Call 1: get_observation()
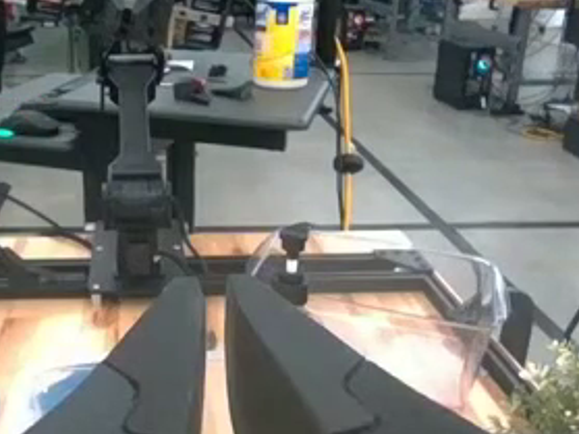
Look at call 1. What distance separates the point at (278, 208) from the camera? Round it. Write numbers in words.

Three hundred thirty-nine centimetres

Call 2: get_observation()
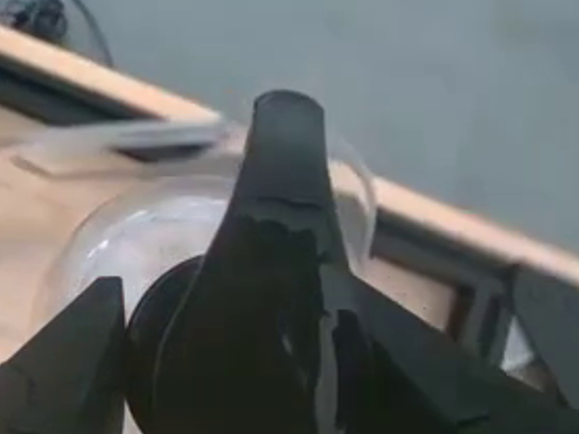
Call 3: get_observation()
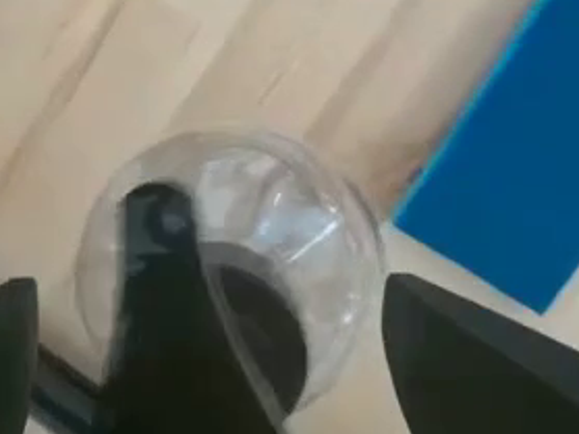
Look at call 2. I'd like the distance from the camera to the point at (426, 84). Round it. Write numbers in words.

One hundred thirty-eight centimetres

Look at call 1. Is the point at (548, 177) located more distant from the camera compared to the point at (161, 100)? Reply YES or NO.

YES

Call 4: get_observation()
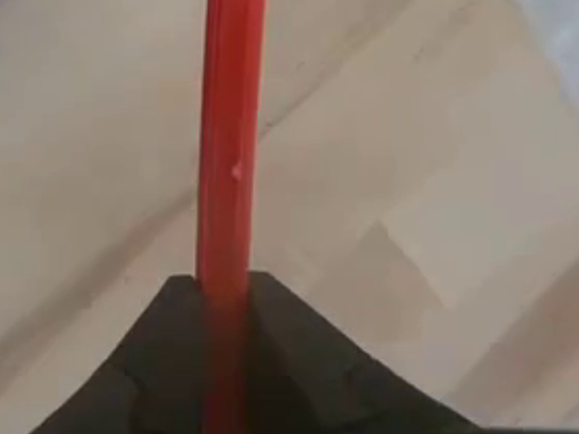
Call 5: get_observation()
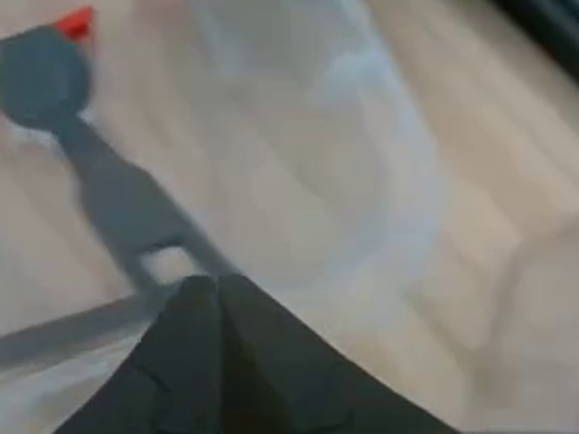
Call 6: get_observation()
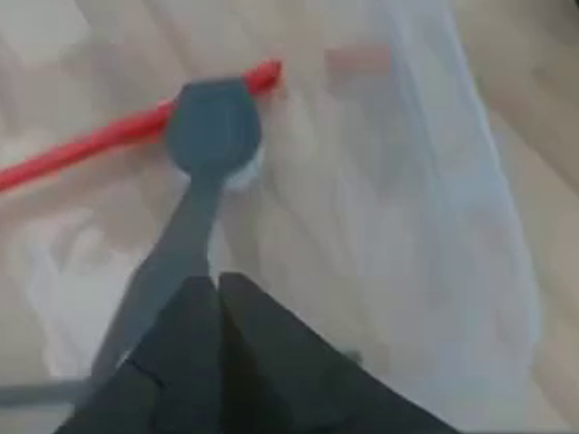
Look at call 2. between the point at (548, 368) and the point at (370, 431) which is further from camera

The point at (548, 368)

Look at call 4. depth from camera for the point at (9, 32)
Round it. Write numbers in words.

Sixteen centimetres

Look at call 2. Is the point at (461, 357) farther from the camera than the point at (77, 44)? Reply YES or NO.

NO

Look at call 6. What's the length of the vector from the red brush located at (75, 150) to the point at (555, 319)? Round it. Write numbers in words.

Twenty centimetres

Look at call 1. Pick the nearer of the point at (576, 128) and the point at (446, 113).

The point at (576, 128)

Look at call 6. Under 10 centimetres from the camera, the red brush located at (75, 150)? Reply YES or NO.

NO

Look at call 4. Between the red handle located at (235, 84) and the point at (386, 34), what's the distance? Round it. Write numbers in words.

Twelve centimetres

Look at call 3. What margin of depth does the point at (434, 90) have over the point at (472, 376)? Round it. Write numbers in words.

Eighteen centimetres

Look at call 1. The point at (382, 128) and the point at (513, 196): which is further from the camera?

The point at (382, 128)

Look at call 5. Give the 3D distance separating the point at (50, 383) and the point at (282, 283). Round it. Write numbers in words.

Ten centimetres

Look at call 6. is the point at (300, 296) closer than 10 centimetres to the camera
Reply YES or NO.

NO

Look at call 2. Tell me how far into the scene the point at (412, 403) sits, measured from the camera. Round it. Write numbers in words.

Seven centimetres

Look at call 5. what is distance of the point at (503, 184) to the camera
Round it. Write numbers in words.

Thirty-two centimetres

